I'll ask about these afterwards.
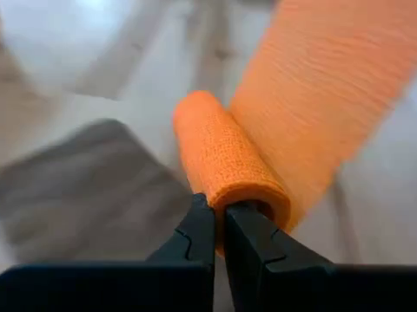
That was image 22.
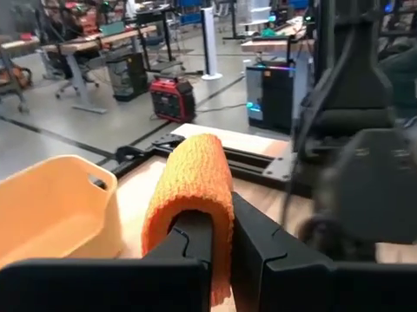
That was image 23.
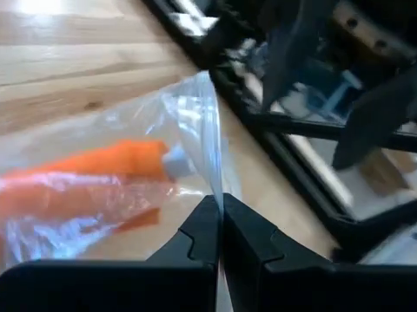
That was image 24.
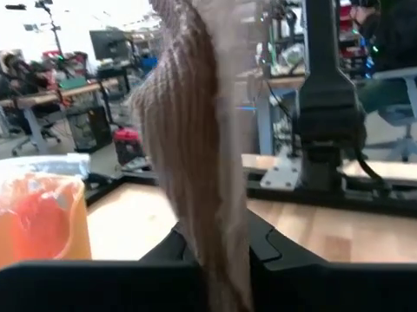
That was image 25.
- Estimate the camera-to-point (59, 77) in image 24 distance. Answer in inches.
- Point (59, 77) in image 24 is at a depth of 10.1 inches.
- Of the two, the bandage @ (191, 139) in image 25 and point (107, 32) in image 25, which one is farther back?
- Of the bandage @ (191, 139) in image 25 and point (107, 32) in image 25, the one farther from the camera is point (107, 32) in image 25.
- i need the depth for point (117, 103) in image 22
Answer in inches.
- The camera is separated from point (117, 103) in image 22 by 9.3 inches.
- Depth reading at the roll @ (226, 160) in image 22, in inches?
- The estimated depth of the roll @ (226, 160) in image 22 from the camera is 4.3 inches.
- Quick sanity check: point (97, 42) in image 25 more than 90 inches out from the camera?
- yes
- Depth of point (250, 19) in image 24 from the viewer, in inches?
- The depth of point (250, 19) in image 24 is 15.4 inches.
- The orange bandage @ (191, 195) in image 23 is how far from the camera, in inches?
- Relative to the camera, the orange bandage @ (191, 195) in image 23 sits at a depth of 3.2 inches.
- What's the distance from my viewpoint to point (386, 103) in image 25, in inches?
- Along the camera's viewing axis, point (386, 103) in image 25 is 73.5 inches out.
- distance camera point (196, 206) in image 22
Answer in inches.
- The camera sees point (196, 206) in image 22 at a depth of 3.6 inches.
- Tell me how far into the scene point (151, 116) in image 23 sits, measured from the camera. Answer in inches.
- Along the camera's viewing axis, point (151, 116) in image 23 is 123.7 inches out.
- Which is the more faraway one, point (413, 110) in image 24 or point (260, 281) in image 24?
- Comparing point (260, 281) in image 24 and point (413, 110) in image 24, the more distant object is point (413, 110) in image 24.
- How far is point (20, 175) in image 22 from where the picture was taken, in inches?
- The z-distance from the camera to point (20, 175) in image 22 is 6.9 inches.
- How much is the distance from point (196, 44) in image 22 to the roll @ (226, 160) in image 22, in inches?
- As the crow flies, point (196, 44) in image 22 to the roll @ (226, 160) in image 22 is 10.1 inches.
